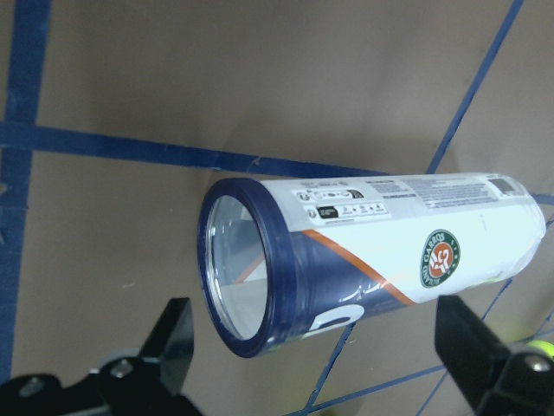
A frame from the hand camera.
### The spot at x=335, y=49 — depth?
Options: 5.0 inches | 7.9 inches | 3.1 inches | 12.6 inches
7.9 inches

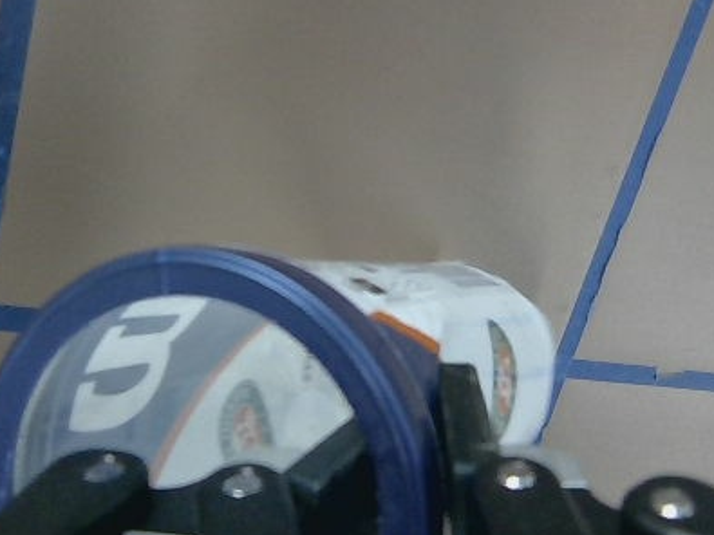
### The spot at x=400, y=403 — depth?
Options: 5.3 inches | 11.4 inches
5.3 inches

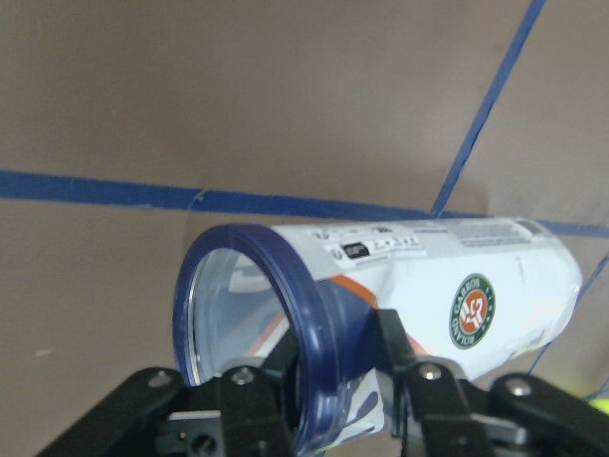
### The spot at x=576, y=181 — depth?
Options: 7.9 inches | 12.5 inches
12.5 inches

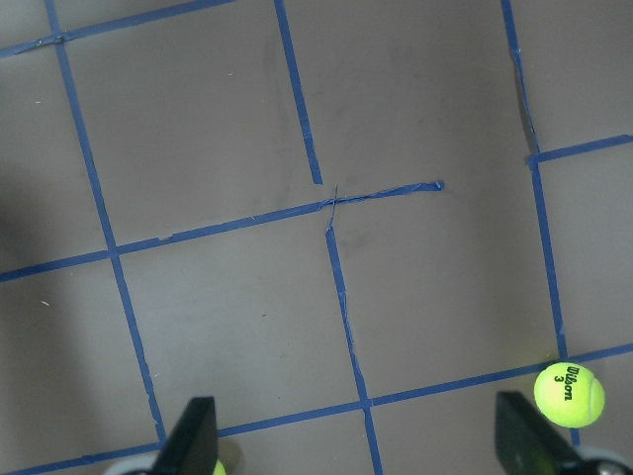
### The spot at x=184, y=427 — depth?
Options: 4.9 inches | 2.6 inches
4.9 inches

